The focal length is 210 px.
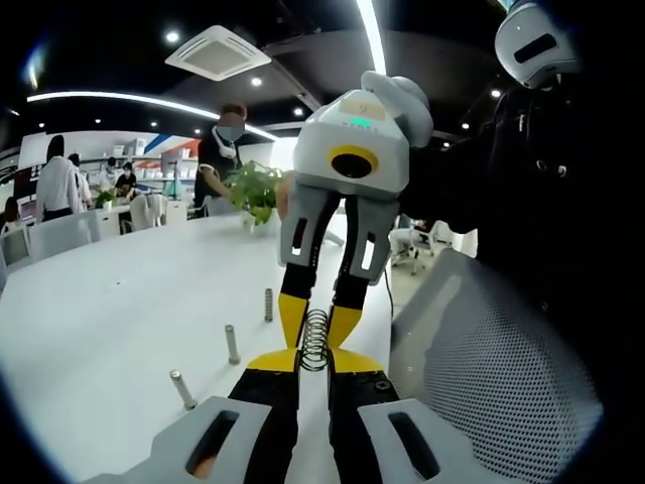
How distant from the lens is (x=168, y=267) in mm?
490

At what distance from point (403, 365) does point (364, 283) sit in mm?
196

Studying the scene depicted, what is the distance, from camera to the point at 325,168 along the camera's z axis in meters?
0.124

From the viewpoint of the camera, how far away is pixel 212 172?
1283 millimetres

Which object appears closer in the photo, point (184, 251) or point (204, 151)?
point (184, 251)

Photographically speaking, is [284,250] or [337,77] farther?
[337,77]

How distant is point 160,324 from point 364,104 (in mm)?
397

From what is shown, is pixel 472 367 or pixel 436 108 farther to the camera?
pixel 436 108

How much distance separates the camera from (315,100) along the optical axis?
354.3 cm

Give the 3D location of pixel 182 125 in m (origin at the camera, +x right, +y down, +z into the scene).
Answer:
(-2.998, -2.768, 3.395)

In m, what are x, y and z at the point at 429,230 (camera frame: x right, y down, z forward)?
(1.597, -0.298, 2.777)

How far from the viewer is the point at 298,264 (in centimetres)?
15.0

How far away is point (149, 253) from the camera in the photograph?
0.567 metres

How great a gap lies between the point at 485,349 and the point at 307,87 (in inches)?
173.78

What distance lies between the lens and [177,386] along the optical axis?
138mm

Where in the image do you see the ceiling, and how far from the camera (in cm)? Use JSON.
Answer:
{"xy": [302, 91], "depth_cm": 319.2}

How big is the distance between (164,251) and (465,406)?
839 millimetres

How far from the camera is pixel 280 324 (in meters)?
0.340

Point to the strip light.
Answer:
(371, 35)
